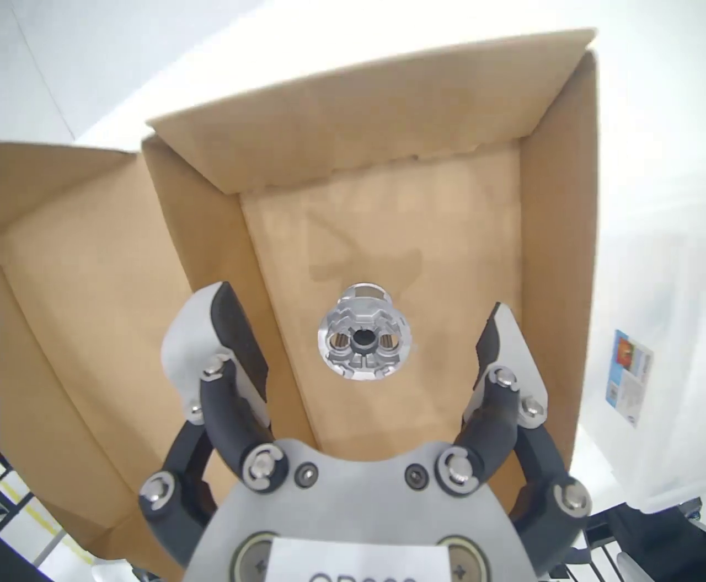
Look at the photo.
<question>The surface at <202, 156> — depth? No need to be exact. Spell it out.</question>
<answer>Five inches.</answer>
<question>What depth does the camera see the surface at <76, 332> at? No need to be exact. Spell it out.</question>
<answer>Seven inches.</answer>
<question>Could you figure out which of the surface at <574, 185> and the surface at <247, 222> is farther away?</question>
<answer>The surface at <247, 222>.</answer>
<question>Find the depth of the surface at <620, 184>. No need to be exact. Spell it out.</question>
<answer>Seven inches.</answer>
